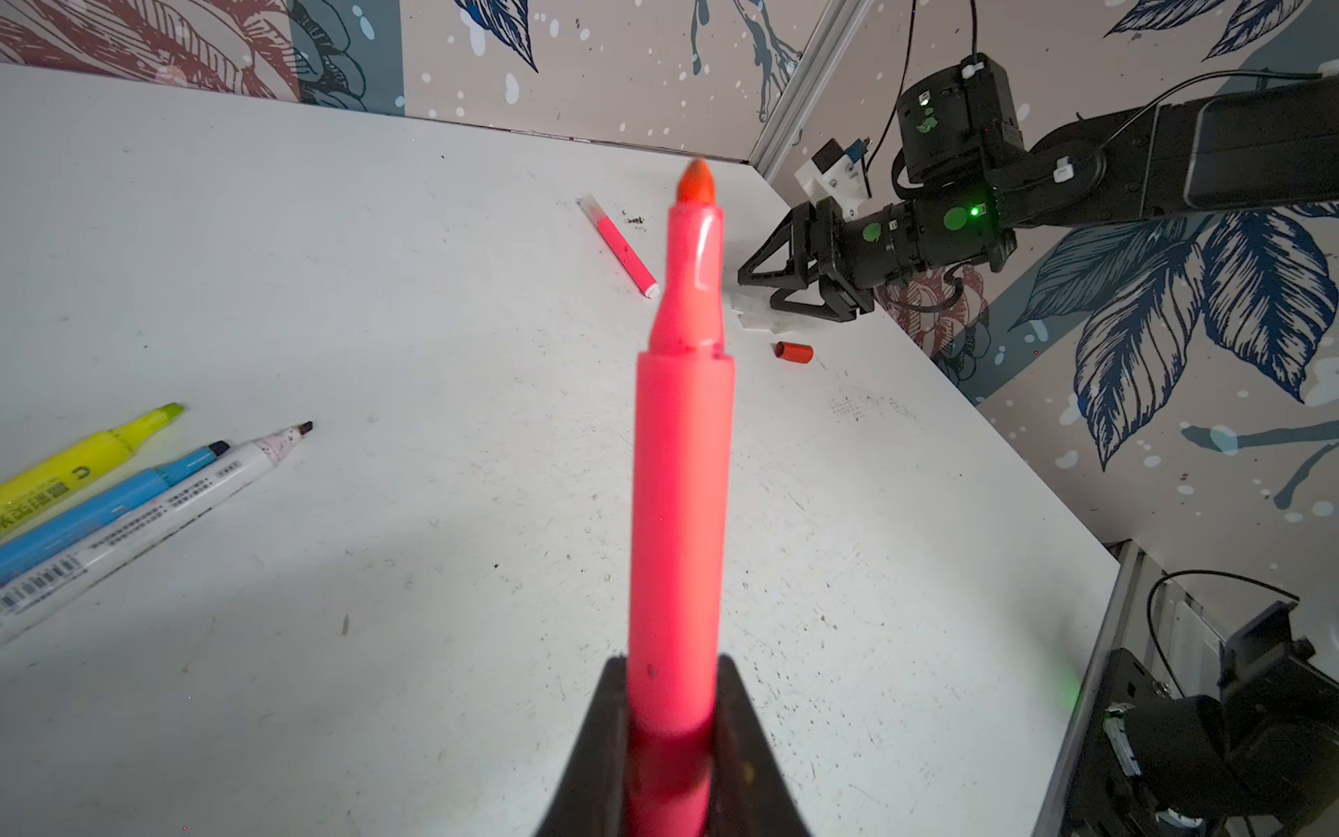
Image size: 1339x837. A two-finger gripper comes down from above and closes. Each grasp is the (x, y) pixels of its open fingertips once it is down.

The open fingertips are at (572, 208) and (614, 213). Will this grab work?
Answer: No

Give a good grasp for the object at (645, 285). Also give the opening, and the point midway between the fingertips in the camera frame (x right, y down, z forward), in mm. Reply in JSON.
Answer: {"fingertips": [[584, 240], [630, 238]], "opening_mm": 57, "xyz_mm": [-59, -158, 472]}

